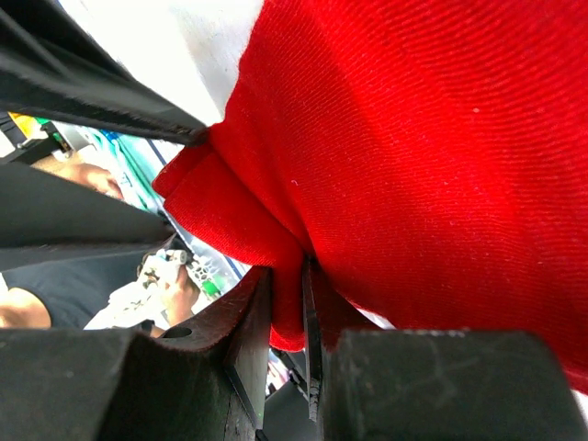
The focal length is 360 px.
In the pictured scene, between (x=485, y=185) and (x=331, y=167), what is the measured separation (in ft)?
0.127

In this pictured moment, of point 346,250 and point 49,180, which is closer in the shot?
point 346,250

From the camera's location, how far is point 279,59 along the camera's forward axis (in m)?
0.081

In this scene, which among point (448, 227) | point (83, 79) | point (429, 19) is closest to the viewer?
point (429, 19)

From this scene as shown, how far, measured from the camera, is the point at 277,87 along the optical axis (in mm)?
88

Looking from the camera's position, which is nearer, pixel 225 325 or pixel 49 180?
pixel 225 325

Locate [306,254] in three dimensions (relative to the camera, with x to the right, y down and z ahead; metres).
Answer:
(0.002, 0.014, 0.135)

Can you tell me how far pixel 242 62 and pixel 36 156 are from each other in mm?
1090

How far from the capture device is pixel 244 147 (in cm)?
11.6

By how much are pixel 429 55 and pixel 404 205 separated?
0.034 metres

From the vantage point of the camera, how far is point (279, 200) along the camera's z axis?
12.2cm

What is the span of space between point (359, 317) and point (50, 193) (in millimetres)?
116

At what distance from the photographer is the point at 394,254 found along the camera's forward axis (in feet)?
0.298

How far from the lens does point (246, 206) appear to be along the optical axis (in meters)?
0.127

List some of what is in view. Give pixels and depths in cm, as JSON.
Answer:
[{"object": "red sock", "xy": [441, 156], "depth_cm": 6.5}]

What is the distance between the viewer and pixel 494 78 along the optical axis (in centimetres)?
4.8

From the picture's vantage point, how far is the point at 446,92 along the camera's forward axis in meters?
0.056

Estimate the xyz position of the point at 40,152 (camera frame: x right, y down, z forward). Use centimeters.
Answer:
(-68.6, -17.5, 94.0)
